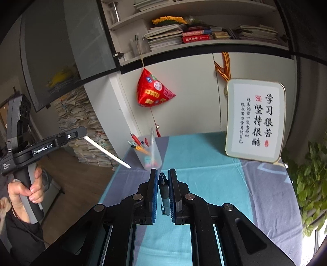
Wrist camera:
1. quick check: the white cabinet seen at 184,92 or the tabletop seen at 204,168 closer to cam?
tabletop
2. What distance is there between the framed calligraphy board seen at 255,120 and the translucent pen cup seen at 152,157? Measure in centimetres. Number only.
33.3
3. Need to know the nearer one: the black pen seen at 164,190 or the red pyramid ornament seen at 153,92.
black pen
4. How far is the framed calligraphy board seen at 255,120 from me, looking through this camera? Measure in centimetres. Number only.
28.8
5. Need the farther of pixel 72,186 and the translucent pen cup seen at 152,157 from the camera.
pixel 72,186
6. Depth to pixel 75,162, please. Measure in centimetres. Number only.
157.3
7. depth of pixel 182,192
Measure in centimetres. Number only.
8.3
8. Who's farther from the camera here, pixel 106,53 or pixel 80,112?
pixel 80,112
